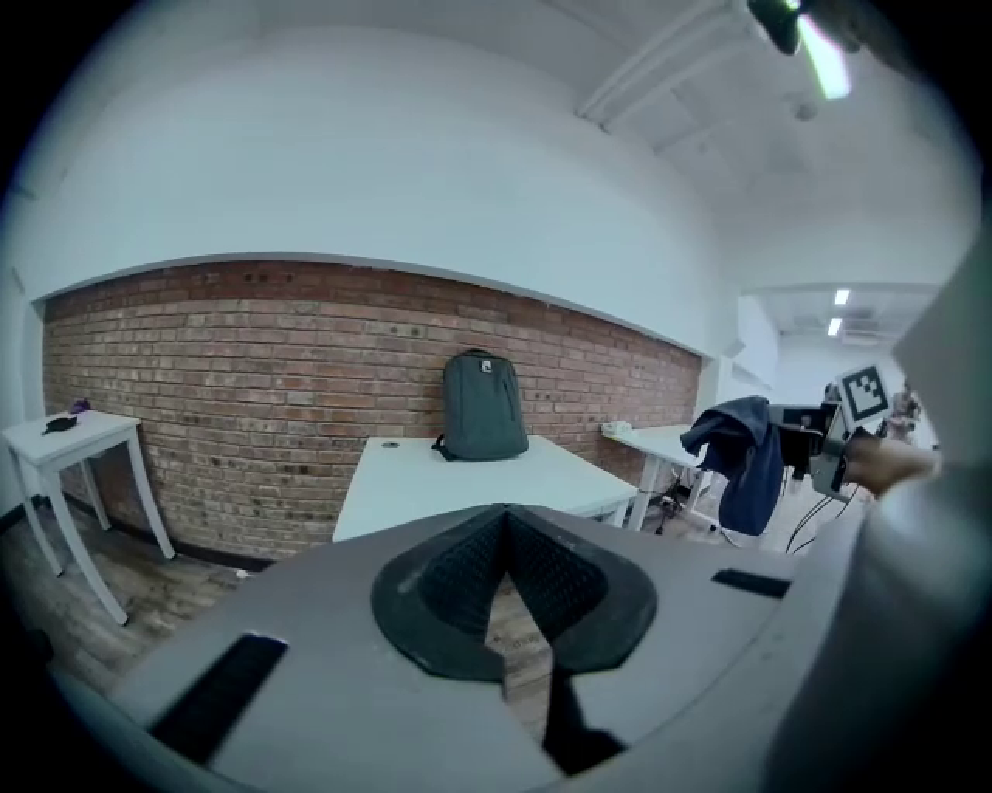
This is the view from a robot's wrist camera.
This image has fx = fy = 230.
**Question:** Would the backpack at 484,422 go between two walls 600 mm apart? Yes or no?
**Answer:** yes

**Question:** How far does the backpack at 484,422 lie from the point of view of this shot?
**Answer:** 0.76 m

